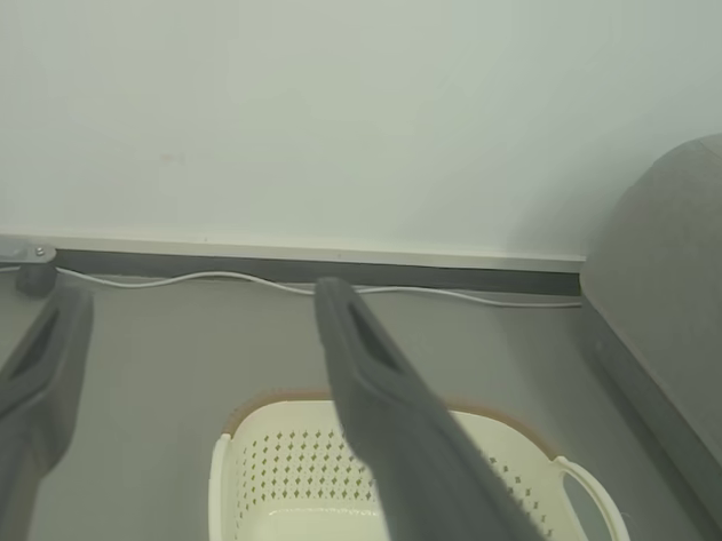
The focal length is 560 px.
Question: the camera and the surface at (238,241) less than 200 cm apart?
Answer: yes

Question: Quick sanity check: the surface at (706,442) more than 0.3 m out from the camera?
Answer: yes

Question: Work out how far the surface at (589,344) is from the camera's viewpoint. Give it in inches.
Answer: 37.8 in

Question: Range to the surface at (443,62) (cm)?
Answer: 77.8 cm

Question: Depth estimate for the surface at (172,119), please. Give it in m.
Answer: 0.751 m

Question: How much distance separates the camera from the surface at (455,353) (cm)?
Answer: 88.8 cm

